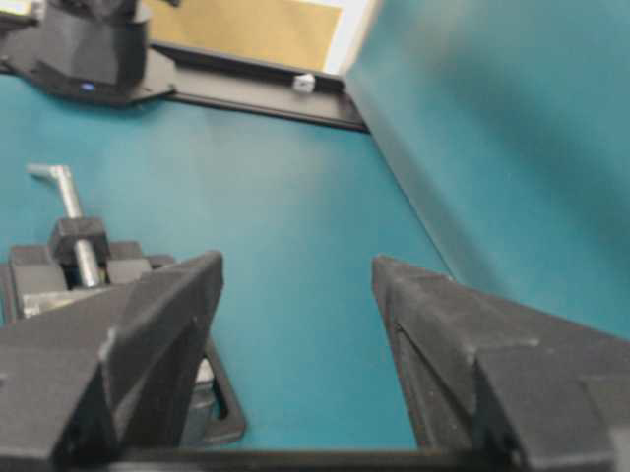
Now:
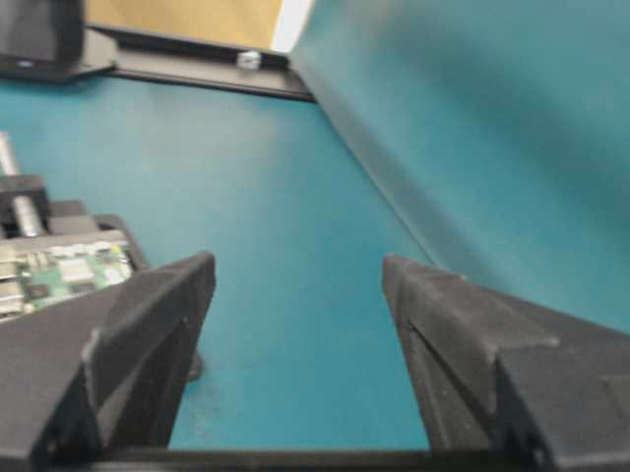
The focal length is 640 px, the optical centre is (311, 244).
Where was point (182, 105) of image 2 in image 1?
[237, 133]
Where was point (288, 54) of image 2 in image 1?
[343, 77]
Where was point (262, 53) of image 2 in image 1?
[317, 76]
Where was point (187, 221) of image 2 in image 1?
[237, 263]
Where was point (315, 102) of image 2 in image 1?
[368, 133]
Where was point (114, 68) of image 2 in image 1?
[173, 92]
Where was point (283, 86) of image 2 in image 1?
[336, 112]
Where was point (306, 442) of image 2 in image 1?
out of view
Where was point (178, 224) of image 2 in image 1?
[228, 266]
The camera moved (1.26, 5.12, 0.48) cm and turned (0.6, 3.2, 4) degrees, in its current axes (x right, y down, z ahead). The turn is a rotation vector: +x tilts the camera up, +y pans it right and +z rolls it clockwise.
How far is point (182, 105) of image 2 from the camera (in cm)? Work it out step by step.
Same point in image 1: (237, 133)
Lens distortion: small
Without the rotation = (237, 133) rotated by (-0.6, -3.2, -4) degrees = (193, 146)
Shift in y = 146 − 105 = 41 px
Pixels from centre = 146 − 244 = -98 px
Depth = (focal length × move down − pixels from centre × move ahead) / shift = (640 × 5.12 − (-98) × 0.48) / 41 = (3276.8 − (-47.04)) / 41 = 3323.84 / 41 = 81.1 cm
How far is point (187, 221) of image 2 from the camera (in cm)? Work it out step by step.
Same point in image 1: (237, 263)
Lens distortion: small
Without the rotation = (237, 263) rotated by (-0.6, -3.2, -4) degrees = (202, 276)
Shift in y = 276 − 221 = 55 px
Pixels from centre = 276 − 244 = 32 px
Depth = (focal length × move down − pixels from centre × move ahead) / shift = (640 × 5.12 − 32 × 0.48) / 55 = (3276.8 − 15.36) / 55 = 3261.44 / 55 = 59.3 cm
